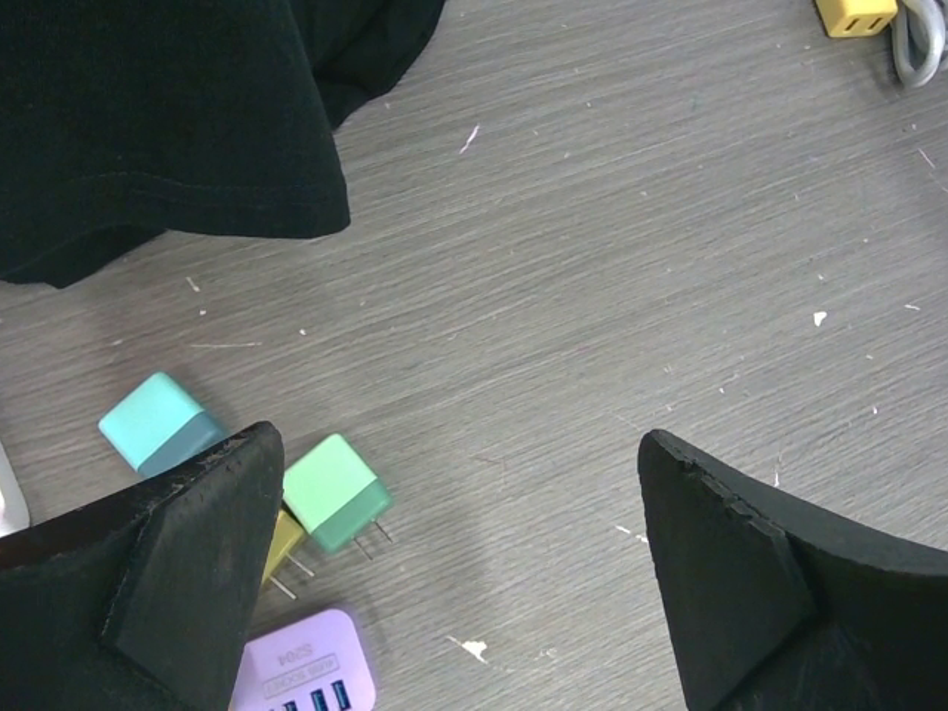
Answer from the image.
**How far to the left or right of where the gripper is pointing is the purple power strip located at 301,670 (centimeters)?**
left 7.1

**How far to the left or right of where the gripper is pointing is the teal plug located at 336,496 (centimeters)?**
left 6.1

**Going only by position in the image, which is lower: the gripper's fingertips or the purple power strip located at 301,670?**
the purple power strip located at 301,670

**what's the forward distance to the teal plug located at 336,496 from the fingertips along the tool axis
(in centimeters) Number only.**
6.4

